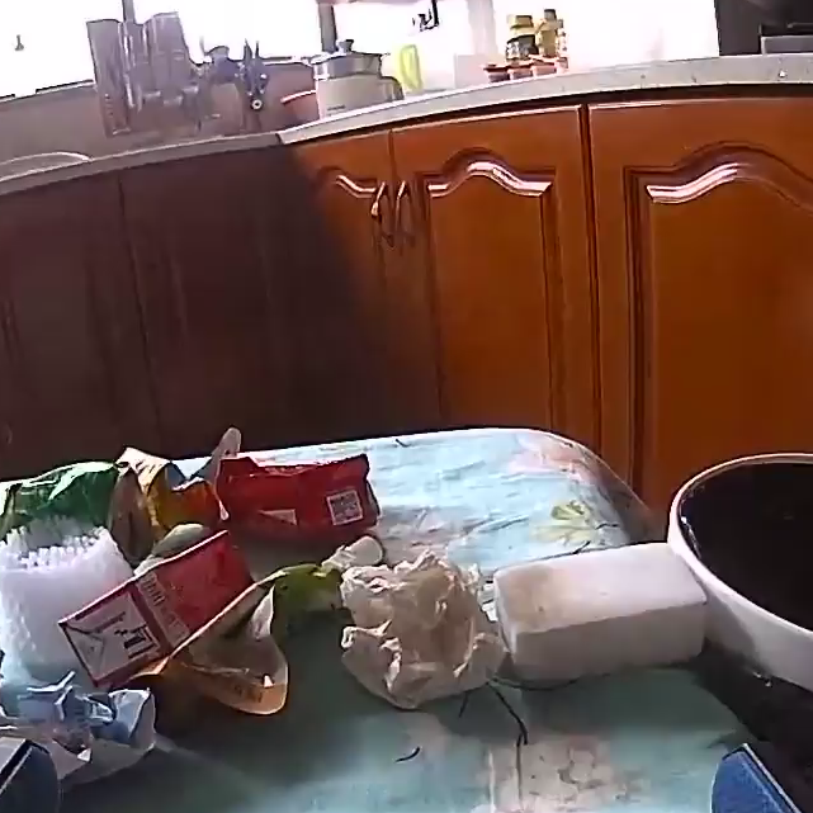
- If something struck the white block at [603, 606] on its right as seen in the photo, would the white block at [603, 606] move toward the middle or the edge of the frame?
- the middle
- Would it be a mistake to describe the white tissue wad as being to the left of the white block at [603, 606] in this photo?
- no
